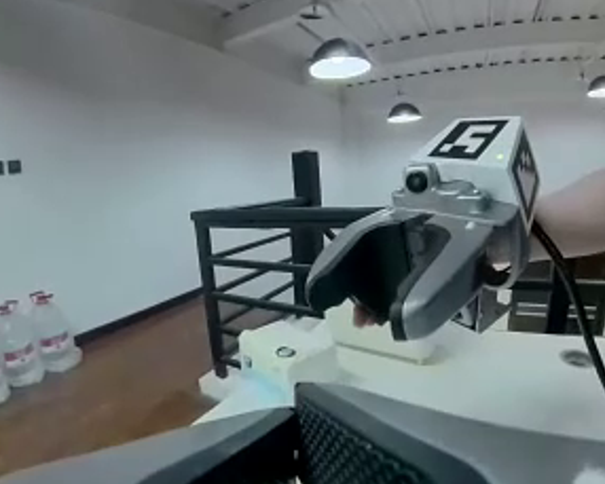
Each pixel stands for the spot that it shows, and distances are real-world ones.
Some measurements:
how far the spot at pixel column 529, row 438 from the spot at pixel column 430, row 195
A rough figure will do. Around 190 millimetres.
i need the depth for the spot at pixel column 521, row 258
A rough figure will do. About 211 millimetres.
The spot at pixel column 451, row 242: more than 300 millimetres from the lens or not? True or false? false
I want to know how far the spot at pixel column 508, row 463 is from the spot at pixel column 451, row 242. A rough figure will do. About 147 millimetres apart.
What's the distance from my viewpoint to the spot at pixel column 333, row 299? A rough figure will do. The depth is 202 millimetres.
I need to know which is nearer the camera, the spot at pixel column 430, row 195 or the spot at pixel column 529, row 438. I'd say the spot at pixel column 529, row 438.
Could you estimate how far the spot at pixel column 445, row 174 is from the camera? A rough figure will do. Somewhere near 229 millimetres.
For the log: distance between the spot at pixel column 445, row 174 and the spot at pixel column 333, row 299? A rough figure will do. Straight line: 128 millimetres.
